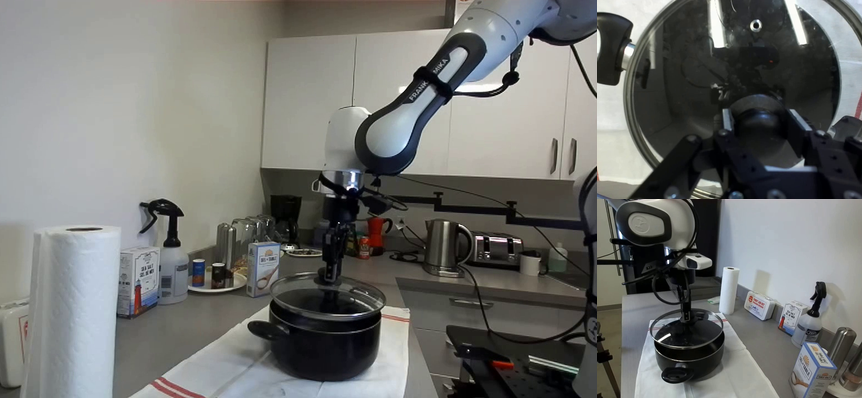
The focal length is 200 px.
Between the lid at pixel x=682, y=69 and the black knob at pixel x=759, y=121, the one closer to the camera is the black knob.
Pixel x=743, y=170 lies at roughly 8.9 cm from the camera.
Pixel x=790, y=14 lies at roughly 18.6 cm from the camera.
The straight-line distance between pixel x=760, y=112 and the black knob at pixel x=759, y=121 is 0.8 cm.
